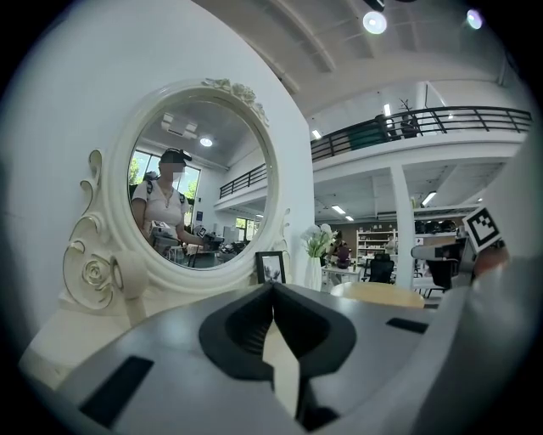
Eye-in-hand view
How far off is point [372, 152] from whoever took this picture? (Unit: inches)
77.0
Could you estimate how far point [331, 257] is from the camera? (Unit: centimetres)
303.9
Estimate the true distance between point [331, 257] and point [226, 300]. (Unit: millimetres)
3496
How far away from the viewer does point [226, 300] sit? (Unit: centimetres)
7.4
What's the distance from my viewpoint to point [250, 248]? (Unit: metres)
0.398
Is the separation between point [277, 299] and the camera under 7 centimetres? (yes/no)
No
